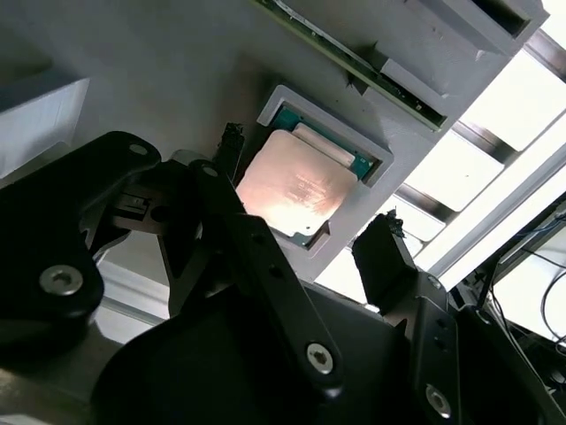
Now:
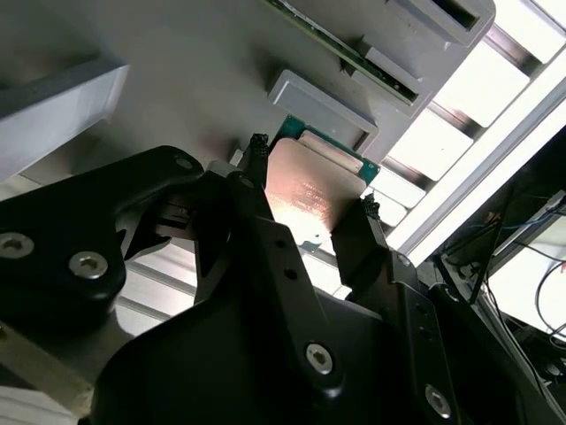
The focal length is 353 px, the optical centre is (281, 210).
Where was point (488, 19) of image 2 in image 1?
[541, 23]
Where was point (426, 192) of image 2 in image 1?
[446, 224]
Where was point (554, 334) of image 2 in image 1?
[560, 342]
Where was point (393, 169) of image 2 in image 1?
[408, 198]
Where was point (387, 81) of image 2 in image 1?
[407, 100]
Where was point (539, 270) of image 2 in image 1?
[545, 277]
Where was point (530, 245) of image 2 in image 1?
[536, 252]
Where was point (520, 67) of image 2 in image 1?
[562, 79]
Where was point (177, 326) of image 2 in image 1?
on the gripper
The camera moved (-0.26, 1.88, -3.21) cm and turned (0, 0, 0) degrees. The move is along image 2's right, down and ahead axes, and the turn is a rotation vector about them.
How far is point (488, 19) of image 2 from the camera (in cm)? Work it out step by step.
In image 1: (541, 23)
Lens distortion: small
Without the rotation = (541, 23) rotated by (0, 0, 0) degrees = (541, 23)
Parallax in x = 541 - 488 = 53 px
Pixels from centre = 541 - 281 = 260 px
Depth = (focal length · move right - pixels from centre · move ahead) / parallax = (353 · (-0.26) - 260 · (-3.21)) / 53 = (-91.78 - (-834.6)) / 53 = 742.82 / 53 = 14.0 cm
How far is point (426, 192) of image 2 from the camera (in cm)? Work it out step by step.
In image 1: (446, 224)
Lens distortion: small
Without the rotation = (446, 224) rotated by (0, 0, 0) degrees = (446, 224)
Parallax in y = 224 - 192 = 32 px
Pixels from centre = 224 - 210 = 14 px
Depth = (focal length · move down - pixels from centre · move ahead) / parallax = (353 · 1.88 - 14 · (-3.21)) / 32 = (663.64 - (-44.94)) / 32 = 708.58 / 32 = 22.1 cm
